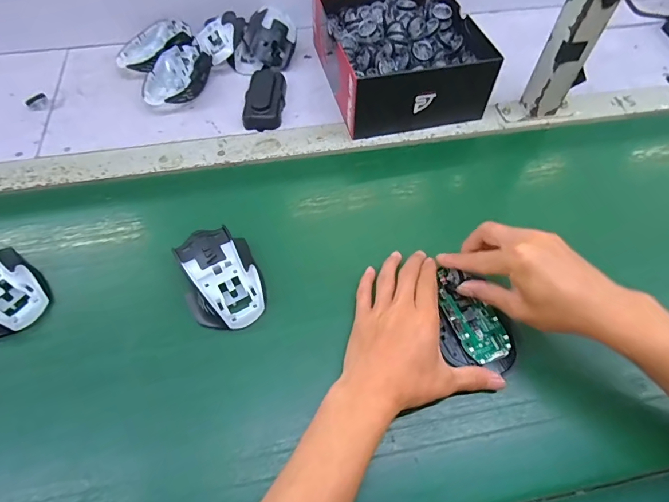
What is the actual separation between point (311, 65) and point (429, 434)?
535 mm

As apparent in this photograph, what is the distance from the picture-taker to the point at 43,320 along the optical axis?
38.8cm

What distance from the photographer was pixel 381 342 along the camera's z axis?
0.332 meters

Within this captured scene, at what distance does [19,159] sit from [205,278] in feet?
1.073

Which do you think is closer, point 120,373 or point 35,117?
point 120,373

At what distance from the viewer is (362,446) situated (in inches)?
11.36

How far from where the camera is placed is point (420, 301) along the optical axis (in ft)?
1.185

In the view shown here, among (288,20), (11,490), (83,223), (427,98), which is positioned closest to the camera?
(11,490)

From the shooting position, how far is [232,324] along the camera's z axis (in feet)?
1.250

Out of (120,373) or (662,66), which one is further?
(662,66)

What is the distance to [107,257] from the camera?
1.393 ft

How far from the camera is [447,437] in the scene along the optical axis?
33.8 centimetres

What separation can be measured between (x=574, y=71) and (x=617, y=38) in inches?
10.32

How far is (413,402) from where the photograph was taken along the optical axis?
1.048 feet

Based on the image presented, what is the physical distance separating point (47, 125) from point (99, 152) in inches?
3.96

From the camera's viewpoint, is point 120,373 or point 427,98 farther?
point 427,98

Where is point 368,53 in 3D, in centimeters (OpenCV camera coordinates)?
(4.3, -25.1, 51.5)

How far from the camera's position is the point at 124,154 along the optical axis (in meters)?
0.509

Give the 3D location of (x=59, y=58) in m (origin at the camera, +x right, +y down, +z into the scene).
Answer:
(-0.419, -0.292, 0.616)

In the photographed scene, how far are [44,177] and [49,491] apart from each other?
350 mm

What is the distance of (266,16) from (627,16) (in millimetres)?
580

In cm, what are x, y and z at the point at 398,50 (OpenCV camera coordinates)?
(8.4, -26.2, 52.9)

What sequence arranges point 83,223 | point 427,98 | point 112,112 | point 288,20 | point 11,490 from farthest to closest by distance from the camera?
point 288,20, point 112,112, point 427,98, point 83,223, point 11,490
